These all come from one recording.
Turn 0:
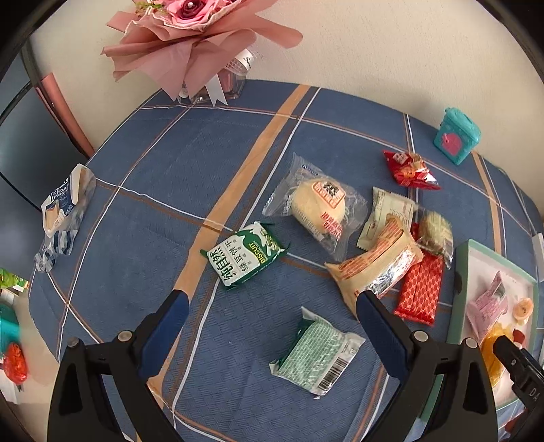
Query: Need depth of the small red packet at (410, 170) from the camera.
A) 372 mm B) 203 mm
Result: B
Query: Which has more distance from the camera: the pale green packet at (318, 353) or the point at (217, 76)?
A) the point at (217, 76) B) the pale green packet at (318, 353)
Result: A
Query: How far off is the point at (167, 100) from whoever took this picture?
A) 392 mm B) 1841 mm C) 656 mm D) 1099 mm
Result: A
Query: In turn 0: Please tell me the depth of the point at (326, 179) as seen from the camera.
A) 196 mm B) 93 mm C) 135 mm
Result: A
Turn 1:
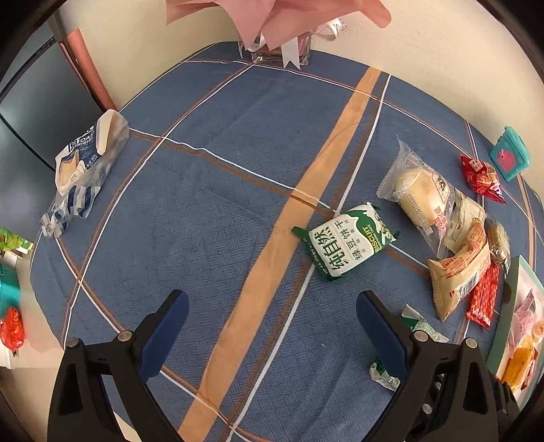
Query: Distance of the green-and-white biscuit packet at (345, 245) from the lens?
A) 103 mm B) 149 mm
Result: B
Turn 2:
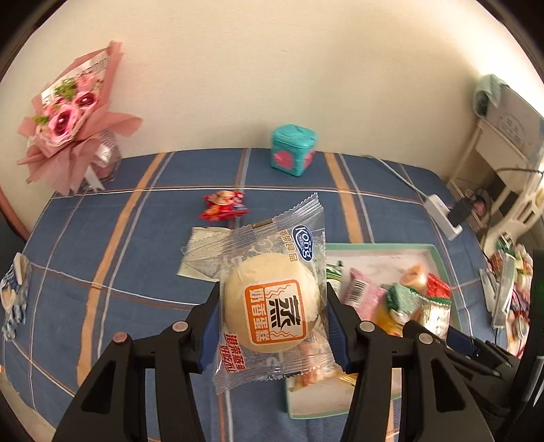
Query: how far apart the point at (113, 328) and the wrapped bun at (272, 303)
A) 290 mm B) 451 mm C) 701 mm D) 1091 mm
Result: A
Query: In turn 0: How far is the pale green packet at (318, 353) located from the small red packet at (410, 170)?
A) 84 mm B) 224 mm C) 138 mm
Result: B
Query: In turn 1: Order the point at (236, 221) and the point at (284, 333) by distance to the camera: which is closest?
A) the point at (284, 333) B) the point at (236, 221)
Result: A
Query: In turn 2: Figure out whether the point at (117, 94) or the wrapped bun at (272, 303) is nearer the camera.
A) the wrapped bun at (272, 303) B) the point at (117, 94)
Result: A
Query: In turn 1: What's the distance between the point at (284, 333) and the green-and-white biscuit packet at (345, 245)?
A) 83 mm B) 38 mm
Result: A
